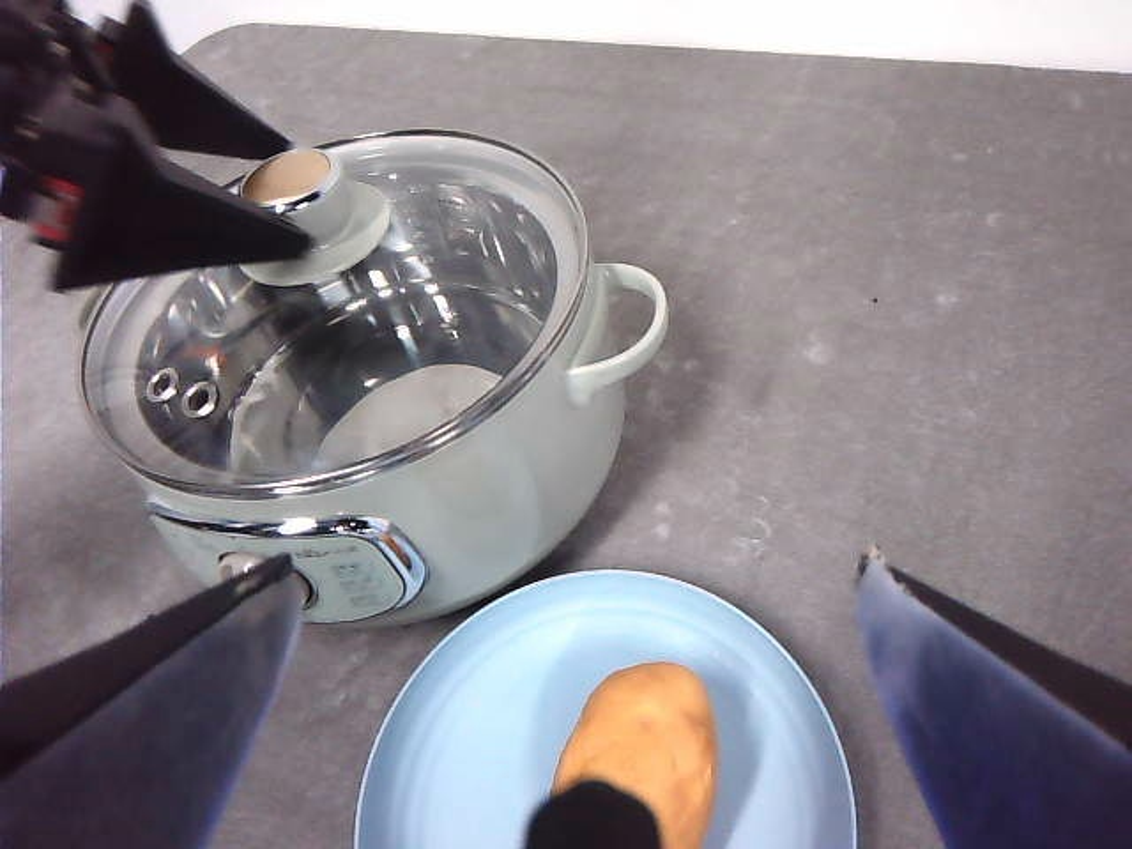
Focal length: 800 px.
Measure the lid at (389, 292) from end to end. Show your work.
True size ~ 23.3 cm
Endpoints: (83, 392), (585, 229)
Apparent size = sqrt((585 - 83)**2 + (392 - 229)**2) = 528 px
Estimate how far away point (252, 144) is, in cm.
35.9
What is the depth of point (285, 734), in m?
0.082
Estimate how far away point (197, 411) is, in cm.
39.2
